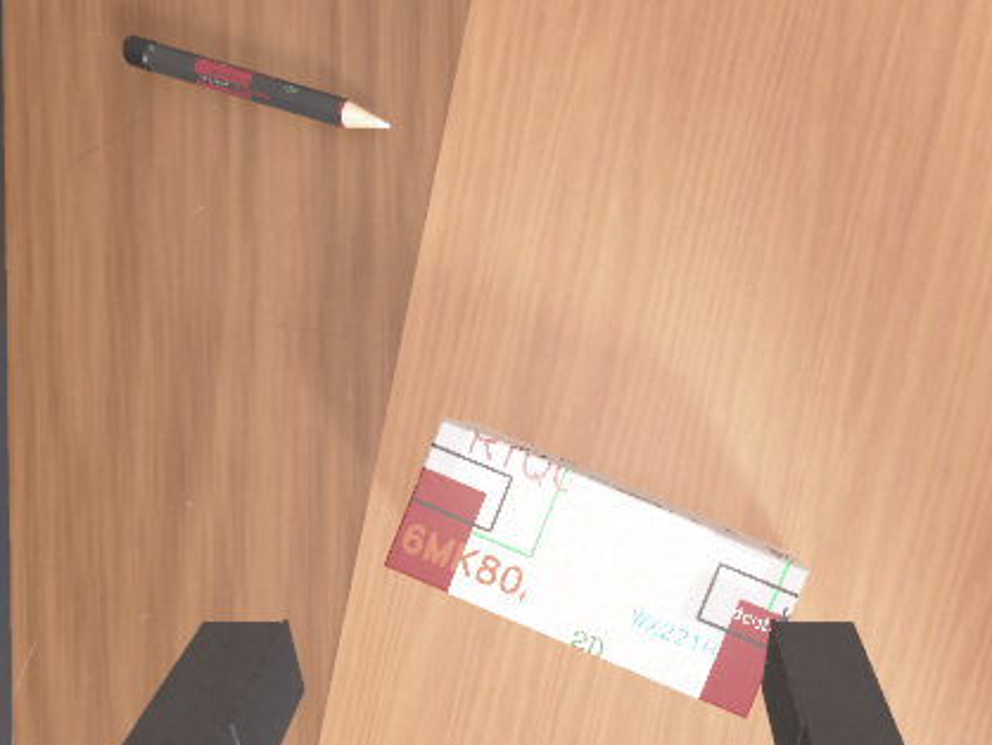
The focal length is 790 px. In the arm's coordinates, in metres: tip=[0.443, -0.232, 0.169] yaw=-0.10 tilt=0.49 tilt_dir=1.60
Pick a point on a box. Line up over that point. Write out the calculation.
Box: pixel (596, 563)
Going straight down, the gripper lands at: (592, 549)
Offset right in the image: about 0.001 m
Offset up in the image: about -0.004 m
Image right, in the arm's axes = (cos(yaw), sin(yaw)) = (cos(-0.10), sin(-0.10)) = (0.995, -0.100)
Image up, in the arm's axes = (-sin(yaw), cos(yaw)) = (0.100, 0.995)
Move = offset right * image right + offset up * image up = 0.001 * (0.995, -0.100) + (-0.004) * (0.100, 0.995) = (0.001, -0.004) m
Target = tip + move = (0.443, -0.232) + (0.001, -0.004) = (0.444, -0.236) m
Length of the move = sqrt(0.001^2 + (-0.004)^2) = 0.004 m
Lined up before the move (within 0.02 m)? 0.004 < 0.02, so yes
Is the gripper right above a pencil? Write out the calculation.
Pencil: pixel (248, 84)
Going straight down, the gripper lands at: (592, 549)
Offset right in the image: about -0.116 m
Offset up in the image: about 0.148 m
Image right, in the arm's axes = (cos(yaw), sin(yaw)) = (cos(-0.10), sin(-0.10)) = (0.995, -0.100)
Image up, in the arm's axes = (-sin(yaw), cos(yaw)) = (0.100, 0.995)
Move = offset right * image right + offset up * image up = -0.116 * (0.995, -0.100) + 0.148 * (0.100, 0.995) = (-0.101, 0.159) m
Target = tip + move = (0.443, -0.232) + (-0.101, 0.159) = (0.342, -0.073) m
Length of the move = sqrt((-0.101)^2 + 0.159^2) = 0.188 m
Lined up (within 0.02 m)? 0.188 >= 0.02, so no
